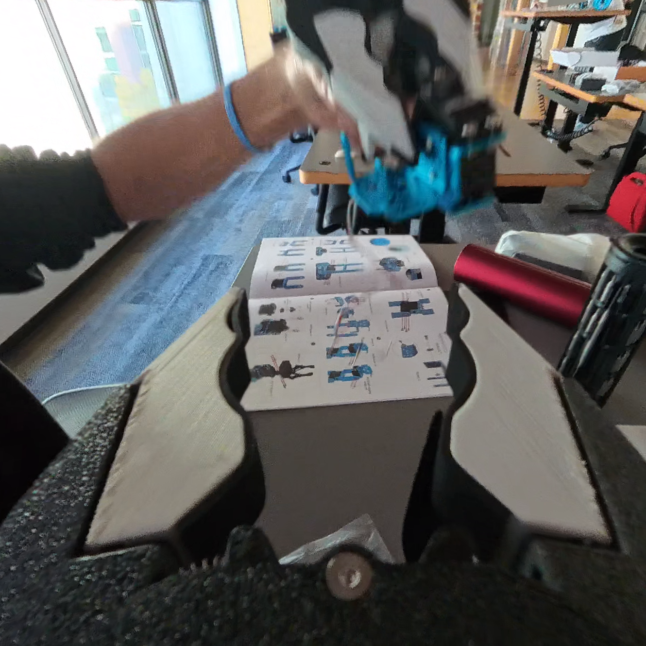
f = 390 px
Point (x=100, y=276) is more remote from the camera than point (x=360, y=484) by 187.3 cm.
Point (x=638, y=270) is more remote from the camera than point (x=439, y=83) by 12.5 cm.
Point (x=529, y=207) is more remote from the camera than point (x=406, y=188) by 240.2 cm.
